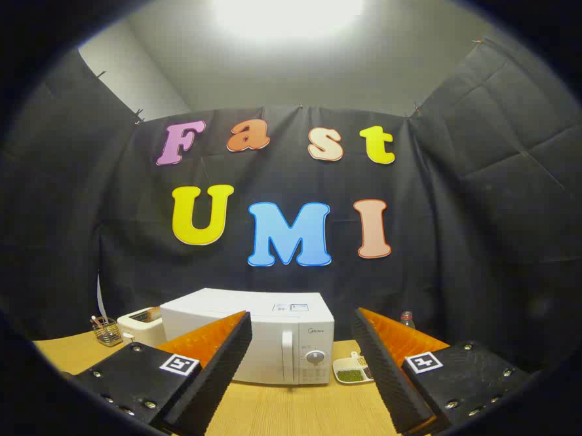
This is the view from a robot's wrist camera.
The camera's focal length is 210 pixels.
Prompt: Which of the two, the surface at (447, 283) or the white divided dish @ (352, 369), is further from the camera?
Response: surface at (447, 283)

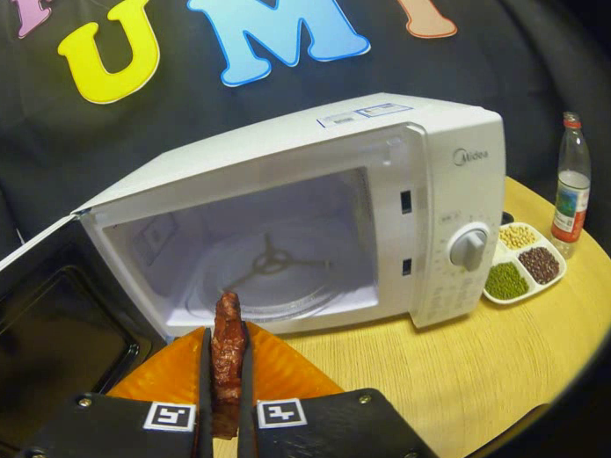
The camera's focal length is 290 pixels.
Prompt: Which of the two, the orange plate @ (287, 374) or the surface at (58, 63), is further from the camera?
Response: surface at (58, 63)

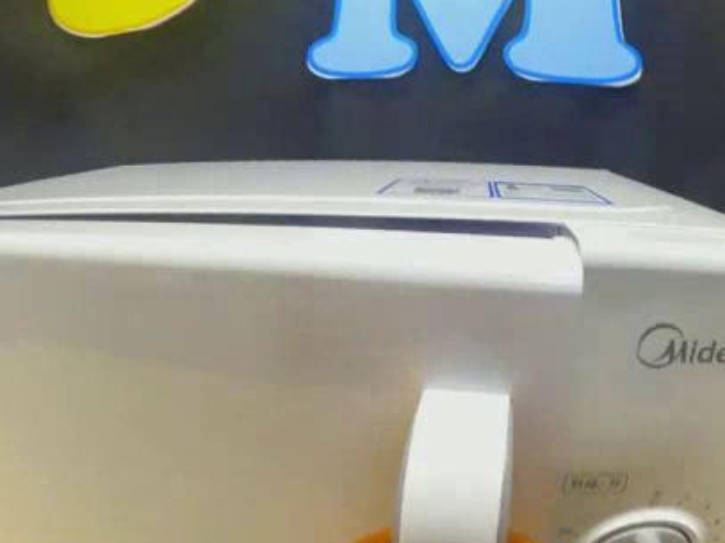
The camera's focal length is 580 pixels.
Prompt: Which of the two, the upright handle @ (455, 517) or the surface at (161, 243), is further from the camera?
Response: surface at (161, 243)

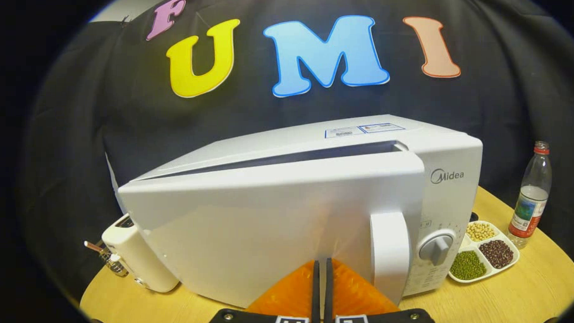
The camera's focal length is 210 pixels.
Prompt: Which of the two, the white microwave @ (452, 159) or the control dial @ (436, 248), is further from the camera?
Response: control dial

